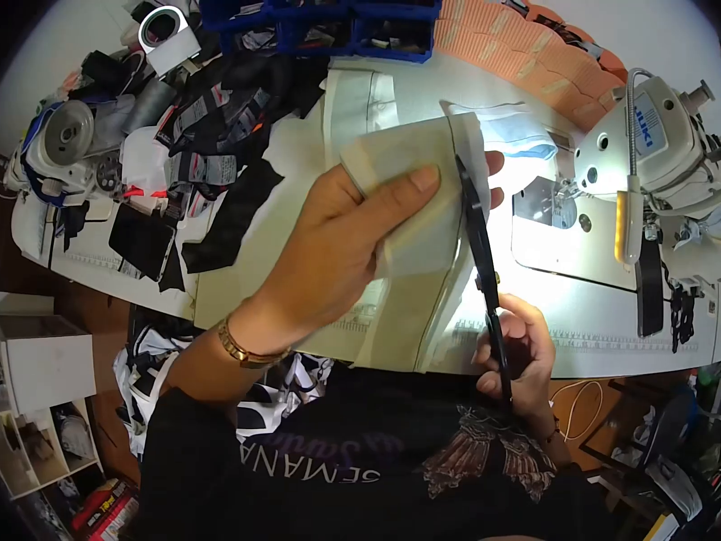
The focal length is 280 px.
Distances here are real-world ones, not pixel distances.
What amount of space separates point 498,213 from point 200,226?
35.1cm

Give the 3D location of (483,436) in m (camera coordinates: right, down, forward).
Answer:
(0.105, 0.142, 0.189)

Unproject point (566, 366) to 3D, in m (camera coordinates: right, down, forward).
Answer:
(0.246, 0.113, 0.247)

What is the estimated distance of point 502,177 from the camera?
27.3cm

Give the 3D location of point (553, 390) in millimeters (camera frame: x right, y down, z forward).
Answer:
(789, 487, 847)

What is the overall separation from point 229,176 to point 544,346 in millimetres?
370

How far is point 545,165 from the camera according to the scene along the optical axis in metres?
0.272

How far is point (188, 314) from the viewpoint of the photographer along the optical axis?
291 mm

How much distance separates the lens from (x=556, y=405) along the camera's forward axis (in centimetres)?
83.2

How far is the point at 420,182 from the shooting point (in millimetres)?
126

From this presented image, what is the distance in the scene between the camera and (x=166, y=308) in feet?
0.969

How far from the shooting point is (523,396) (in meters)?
0.177

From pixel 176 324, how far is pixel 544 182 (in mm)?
707

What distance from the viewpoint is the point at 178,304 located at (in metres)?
0.292

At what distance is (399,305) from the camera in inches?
9.14
